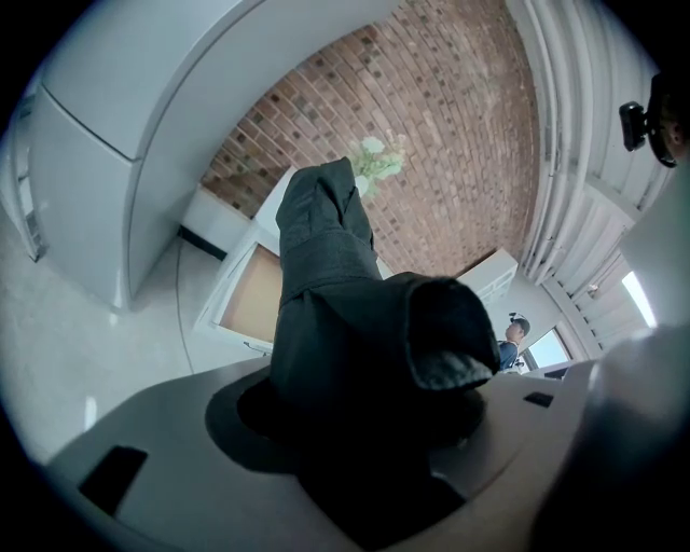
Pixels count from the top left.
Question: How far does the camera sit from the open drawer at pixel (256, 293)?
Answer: The open drawer at pixel (256, 293) sits about 47.3 cm away.

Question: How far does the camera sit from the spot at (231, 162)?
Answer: The spot at (231, 162) sits about 59.6 cm away.

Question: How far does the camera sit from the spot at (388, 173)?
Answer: The spot at (388, 173) sits about 50.5 cm away.

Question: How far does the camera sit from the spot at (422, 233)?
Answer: The spot at (422, 233) sits about 116.5 cm away.

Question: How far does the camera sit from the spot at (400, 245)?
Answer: The spot at (400, 245) sits about 120.9 cm away.

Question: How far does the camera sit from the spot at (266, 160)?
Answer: The spot at (266, 160) sits about 63.9 cm away.

